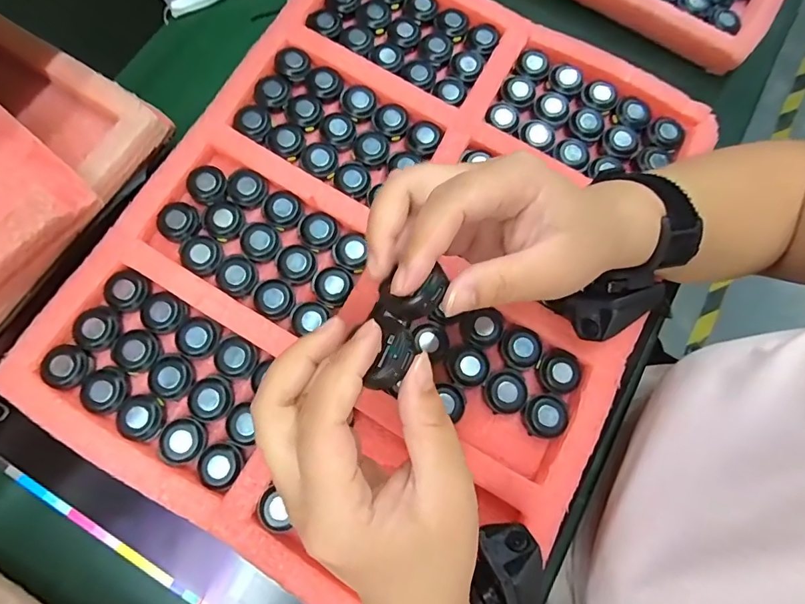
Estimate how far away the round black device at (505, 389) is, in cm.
30.6
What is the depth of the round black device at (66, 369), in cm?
29.6
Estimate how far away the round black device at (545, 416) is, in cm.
30.3
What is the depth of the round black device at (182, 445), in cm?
28.7
